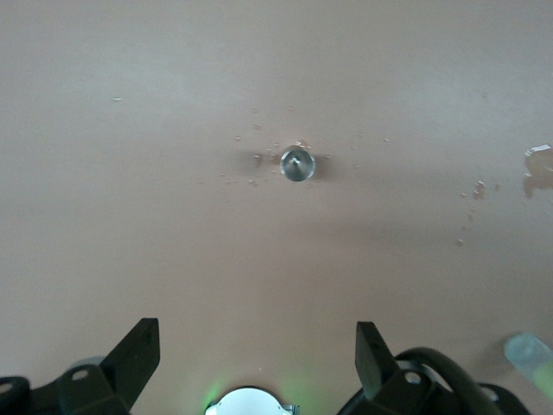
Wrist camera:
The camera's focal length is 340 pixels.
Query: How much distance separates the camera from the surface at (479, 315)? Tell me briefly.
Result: Seen from the camera, the surface at (479, 315) lies at a depth of 67.3 cm.
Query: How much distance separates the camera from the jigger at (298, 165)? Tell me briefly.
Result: Seen from the camera, the jigger at (298, 165) lies at a depth of 48.9 cm.
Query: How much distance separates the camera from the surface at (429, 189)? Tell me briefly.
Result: Seen from the camera, the surface at (429, 189) lies at a depth of 60.7 cm.
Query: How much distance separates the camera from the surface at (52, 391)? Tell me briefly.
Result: Seen from the camera, the surface at (52, 391) lies at a depth of 10.8 cm.
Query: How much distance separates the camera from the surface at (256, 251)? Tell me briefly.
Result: Seen from the camera, the surface at (256, 251) lies at a depth of 63.4 cm.
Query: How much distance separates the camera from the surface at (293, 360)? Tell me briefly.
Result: Seen from the camera, the surface at (293, 360) lies at a depth of 69.6 cm.
